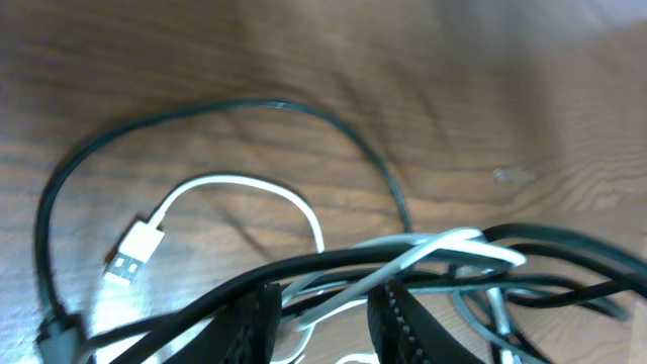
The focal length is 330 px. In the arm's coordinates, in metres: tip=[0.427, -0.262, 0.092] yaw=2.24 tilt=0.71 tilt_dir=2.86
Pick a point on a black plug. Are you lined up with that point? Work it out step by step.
Black plug: pixel (62, 338)
Spot straight below the gripper: (218, 234)
Error right in the picture: about -0.066 m
Error up in the picture: about -0.037 m
Picture right, in the arm's axes = (cos(yaw), sin(yaw)) = (cos(2.24), sin(2.24)) = (-0.620, 0.784)
Picture up, in the arm's axes = (-sin(yaw), cos(yaw)) = (-0.784, -0.620)
Move = error right * picture right + error up * picture up = -0.066 * (-0.620, 0.784) + (-0.037) * (-0.784, -0.620) = (0.070, -0.029) m
New position = tip + move = (0.427, -0.262) + (0.070, -0.029) = (0.497, -0.291) m
Distance to move = sqrt(0.070^2 + (-0.029)^2) = 0.076 m
Lined up (within 0.02 m)? 0.076 >= 0.02, so no
